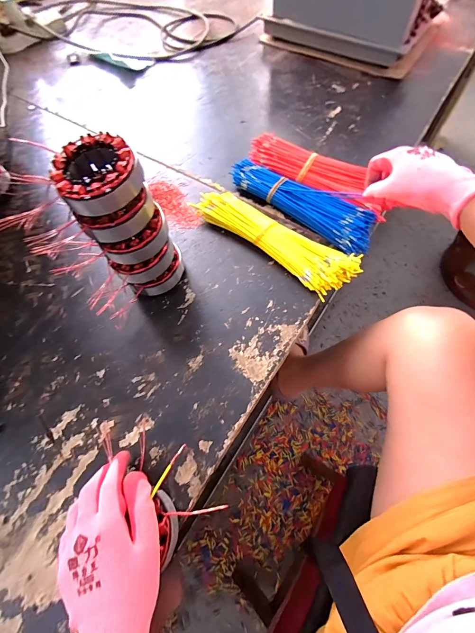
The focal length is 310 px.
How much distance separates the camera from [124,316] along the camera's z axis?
1.444 feet

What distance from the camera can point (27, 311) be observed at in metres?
0.463

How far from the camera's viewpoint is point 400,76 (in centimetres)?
63.2

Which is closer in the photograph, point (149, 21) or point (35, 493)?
point (35, 493)

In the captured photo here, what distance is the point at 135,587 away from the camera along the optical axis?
25.4cm

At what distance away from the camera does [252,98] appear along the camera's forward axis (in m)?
0.639

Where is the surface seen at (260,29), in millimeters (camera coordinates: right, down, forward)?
(56, -687, 732)

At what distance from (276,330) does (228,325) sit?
0.219 feet

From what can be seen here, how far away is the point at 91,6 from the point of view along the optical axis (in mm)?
832

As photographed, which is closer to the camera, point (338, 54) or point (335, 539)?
point (335, 539)

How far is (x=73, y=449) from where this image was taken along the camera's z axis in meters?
0.373

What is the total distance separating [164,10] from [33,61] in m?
0.364

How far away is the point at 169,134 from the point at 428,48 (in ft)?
1.914

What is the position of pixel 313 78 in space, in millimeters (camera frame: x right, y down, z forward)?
(161, -508, 654)

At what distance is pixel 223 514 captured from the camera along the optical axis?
806 mm

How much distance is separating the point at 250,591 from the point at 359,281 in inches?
36.38

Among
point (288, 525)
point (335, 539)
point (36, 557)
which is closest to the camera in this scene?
point (36, 557)

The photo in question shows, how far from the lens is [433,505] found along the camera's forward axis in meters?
0.364

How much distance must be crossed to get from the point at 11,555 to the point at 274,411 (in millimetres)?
677

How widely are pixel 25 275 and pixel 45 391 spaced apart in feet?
0.673

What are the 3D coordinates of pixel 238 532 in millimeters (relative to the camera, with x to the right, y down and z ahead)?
(3, 557, 791)

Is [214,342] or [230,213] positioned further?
[230,213]

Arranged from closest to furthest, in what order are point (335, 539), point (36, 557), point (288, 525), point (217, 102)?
1. point (36, 557)
2. point (335, 539)
3. point (217, 102)
4. point (288, 525)
